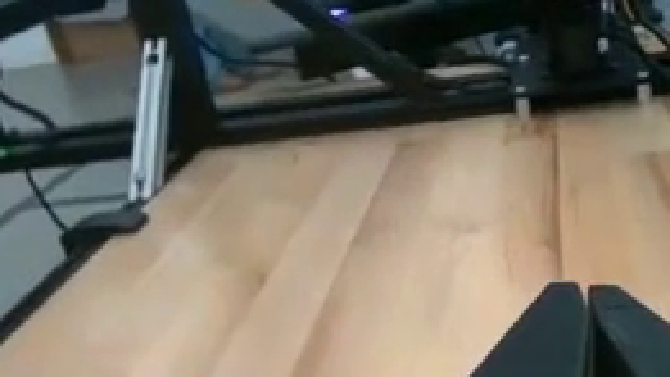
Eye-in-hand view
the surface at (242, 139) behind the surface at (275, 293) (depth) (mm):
295
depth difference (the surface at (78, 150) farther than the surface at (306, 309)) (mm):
363
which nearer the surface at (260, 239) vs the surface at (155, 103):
surface at (260, 239)
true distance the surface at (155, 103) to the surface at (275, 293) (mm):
308
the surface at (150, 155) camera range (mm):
746
